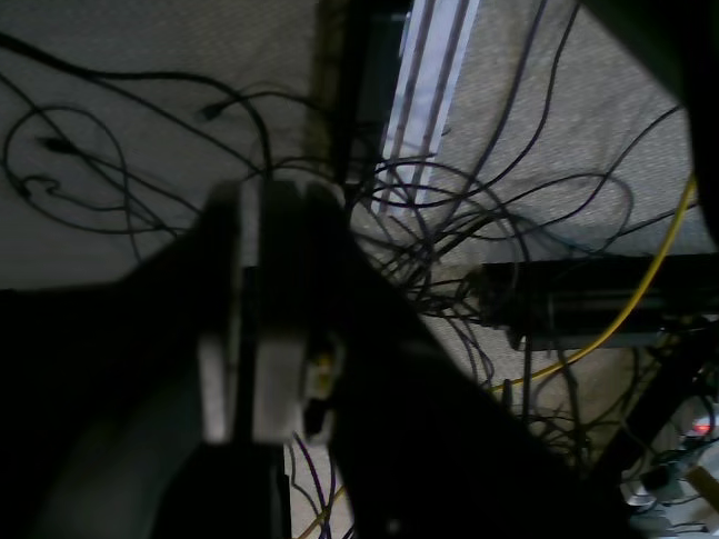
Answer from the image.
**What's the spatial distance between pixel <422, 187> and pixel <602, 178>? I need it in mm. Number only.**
219

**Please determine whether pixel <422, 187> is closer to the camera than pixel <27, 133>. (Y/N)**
N

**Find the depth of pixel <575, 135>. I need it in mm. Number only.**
764

